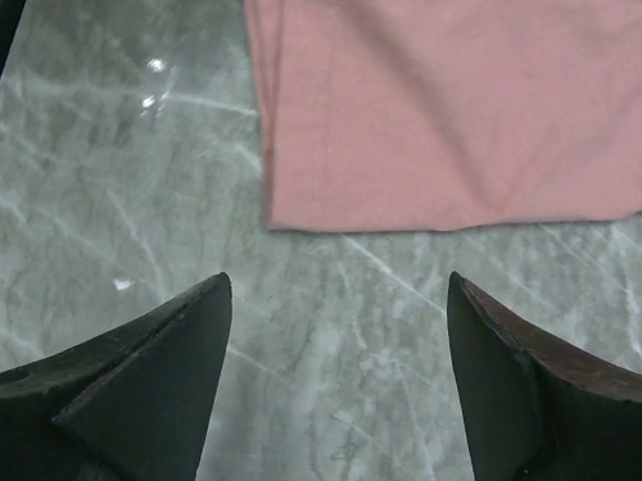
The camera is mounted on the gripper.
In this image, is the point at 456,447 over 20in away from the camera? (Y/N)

N

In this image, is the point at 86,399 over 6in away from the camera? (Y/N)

N

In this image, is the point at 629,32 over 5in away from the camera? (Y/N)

Y

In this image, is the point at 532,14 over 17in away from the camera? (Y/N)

N

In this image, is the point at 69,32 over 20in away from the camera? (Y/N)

N

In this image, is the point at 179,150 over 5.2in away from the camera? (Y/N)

Y

